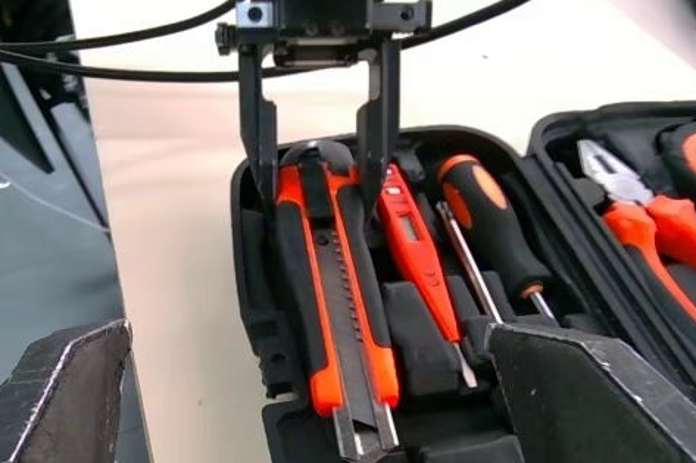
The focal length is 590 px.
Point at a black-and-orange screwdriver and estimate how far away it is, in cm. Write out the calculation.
Location: (476, 199)
Edges: (477, 254), (520, 228)
Size in pixels = √((520 − 477)² + (254 − 228)²) = 50 px
Physical size ≈ 2.1 cm
Distance from the camera = focal length × physical size / size in pixels = 590 × 2.1 / 50 = 24.8 cm
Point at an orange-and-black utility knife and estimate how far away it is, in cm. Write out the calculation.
Location: (318, 206)
Edges: (299, 311), (380, 295)
Size in pixels = √((380 − 299)² + (311 − 295)²) = 83 px
Physical size ≈ 3.1 cm
Distance from the camera = focal length × physical size / size in pixels = 590 × 3.1 / 83 = 22.0 cm
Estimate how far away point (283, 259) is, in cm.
22.8
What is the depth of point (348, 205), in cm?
24.3
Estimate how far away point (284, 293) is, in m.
0.23
